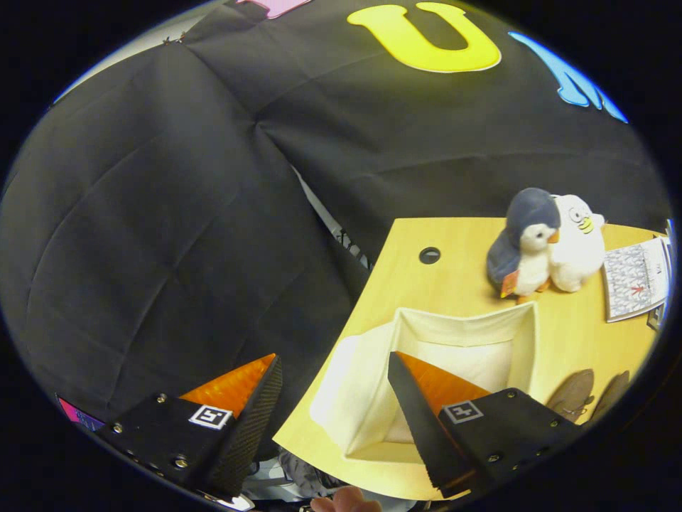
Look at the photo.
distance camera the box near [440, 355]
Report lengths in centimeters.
36.6 cm
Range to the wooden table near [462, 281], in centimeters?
47.4 cm
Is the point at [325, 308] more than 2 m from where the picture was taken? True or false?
false
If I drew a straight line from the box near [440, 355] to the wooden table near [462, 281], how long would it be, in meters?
0.202 m
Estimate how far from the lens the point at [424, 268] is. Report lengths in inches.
21.8 in
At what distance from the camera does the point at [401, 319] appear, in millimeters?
322 mm
